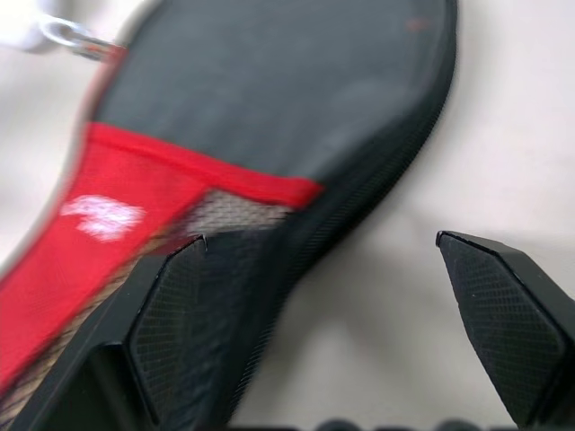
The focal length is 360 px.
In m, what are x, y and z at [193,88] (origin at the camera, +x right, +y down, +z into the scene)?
(-0.047, -0.067, 0.187)

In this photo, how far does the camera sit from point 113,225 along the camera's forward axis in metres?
0.148

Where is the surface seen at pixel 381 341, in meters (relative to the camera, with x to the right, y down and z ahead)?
(0.035, 0.045, 0.127)

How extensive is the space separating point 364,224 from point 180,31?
0.158 m

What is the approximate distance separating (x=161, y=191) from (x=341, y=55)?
0.107 meters

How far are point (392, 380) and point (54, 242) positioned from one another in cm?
14.7

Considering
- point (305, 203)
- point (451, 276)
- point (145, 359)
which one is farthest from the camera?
point (305, 203)

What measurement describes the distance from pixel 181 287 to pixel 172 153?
9.4 cm

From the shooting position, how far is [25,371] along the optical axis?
133mm

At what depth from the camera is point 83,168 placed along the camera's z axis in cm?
16.7

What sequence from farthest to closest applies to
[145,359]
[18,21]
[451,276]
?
[18,21] > [451,276] > [145,359]

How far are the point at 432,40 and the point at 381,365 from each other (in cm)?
14.2

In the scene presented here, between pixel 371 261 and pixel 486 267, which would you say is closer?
pixel 486 267

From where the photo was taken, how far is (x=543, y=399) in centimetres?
6.4

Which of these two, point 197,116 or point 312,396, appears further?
point 197,116

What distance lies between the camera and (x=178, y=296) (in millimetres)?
80

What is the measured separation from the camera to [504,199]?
0.138m

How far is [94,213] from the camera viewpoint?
15.3cm

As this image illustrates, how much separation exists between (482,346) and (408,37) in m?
0.142

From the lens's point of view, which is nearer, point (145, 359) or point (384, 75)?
point (145, 359)

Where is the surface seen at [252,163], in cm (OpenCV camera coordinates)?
(-1.3, -2.3, 15.8)

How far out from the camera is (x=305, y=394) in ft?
0.408

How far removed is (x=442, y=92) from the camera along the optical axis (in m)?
0.152
